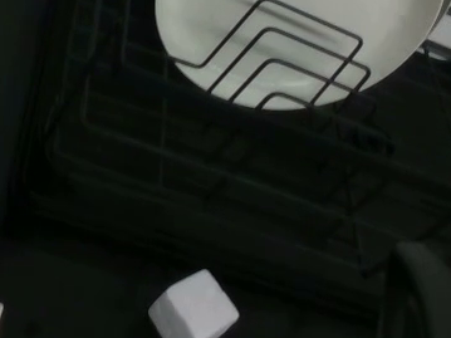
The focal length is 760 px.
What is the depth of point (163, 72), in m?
0.57
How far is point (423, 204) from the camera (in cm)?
62.2
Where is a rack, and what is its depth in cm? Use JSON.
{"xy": [295, 202], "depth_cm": 55.3}
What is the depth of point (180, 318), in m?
0.43
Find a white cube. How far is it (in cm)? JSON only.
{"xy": [192, 314], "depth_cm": 43.3}
